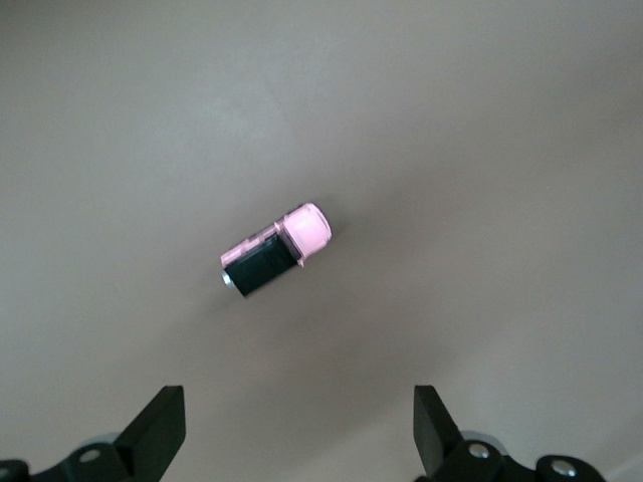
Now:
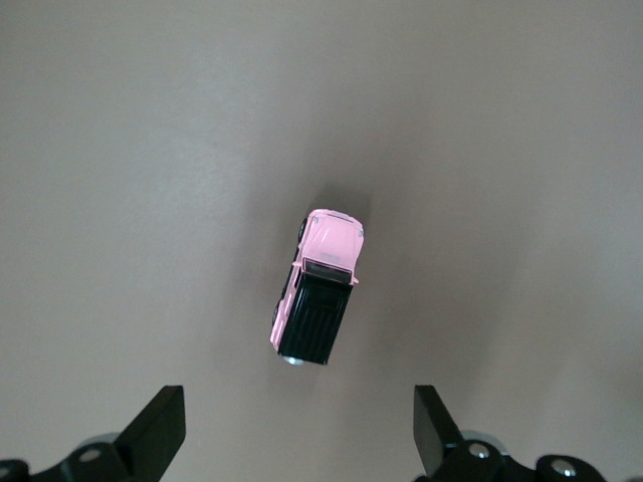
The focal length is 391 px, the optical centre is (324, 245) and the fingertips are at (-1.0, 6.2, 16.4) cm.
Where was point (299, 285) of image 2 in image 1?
[268, 238]
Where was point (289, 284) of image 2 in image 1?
[261, 233]
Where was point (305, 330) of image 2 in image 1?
[250, 268]
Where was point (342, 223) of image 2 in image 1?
[320, 224]
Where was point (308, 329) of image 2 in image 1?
[252, 269]
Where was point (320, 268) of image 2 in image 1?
[288, 239]
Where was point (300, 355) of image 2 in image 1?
[236, 280]
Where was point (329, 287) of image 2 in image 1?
[284, 253]
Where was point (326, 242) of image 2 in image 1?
[302, 227]
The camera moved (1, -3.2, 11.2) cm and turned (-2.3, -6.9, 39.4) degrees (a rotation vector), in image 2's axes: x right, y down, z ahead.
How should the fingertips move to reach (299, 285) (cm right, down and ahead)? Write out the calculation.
Match in image 1: (268, 238)
Lens distortion: small
With the camera's turn undone = (268, 238) rotated by (2.3, 6.9, -39.4) degrees = (315, 245)
Shift in y = 245 - 285 = -40 px
Pixels from centre = 245 - 245 = 0 px
Depth = (focal length * move down - pixels from centre * move ahead) / shift = (391 * (-3.2) - 0 * 11.2) / (-40) = (-1251.2 - 0) / (-40) = -1251.2 / (-40) = 31.3 cm
Right of the camera = (x - centre x) * depth / focal length = (299 - 324) * 31.3 / 391 = -2.0 cm
Down from the camera = (y - centre y) * depth / focal length = (285 - 245) * 31.3 / 391 = 3.2 cm
Offset = (right, down, depth) - fingertips = (-2.0, 3.2, 31.3) - (-1.0, 6.2, 16.4) = (-1.0, -3.0, 14.9) cm
Is that point where the fingertips would close? no
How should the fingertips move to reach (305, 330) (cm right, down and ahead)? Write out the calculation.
Match in image 1: (250, 268)
Lens distortion: small
With the camera's turn undone = (250, 268) rotated by (2.3, 6.9, -39.4) degrees = (320, 279)
Shift in y = 279 - 330 = -51 px
Pixels from centre = 279 - 245 = 34 px
Depth = (focal length * move down - pixels from centre * move ahead) / shift = (391 * (-3.2) - 34 * 11.2) / (-51) = (-1251.2 - 380.8) / (-51) = -1632 / (-51) = 32.0 cm
Right of the camera = (x - centre x) * depth / focal length = (305 - 324) * 32.0 / 391 = -1.6 cm
Down from the camera = (y - centre y) * depth / focal length = (330 - 245) * 32.0 / 391 = 7.0 cm
Offset = (right, down, depth) - fingertips = (-1.6, 7.0, 32.0) - (-1.0, 6.2, 16.4) = (-0.6, 0.8, 15.6) cm
Is that point where the fingertips would close? no
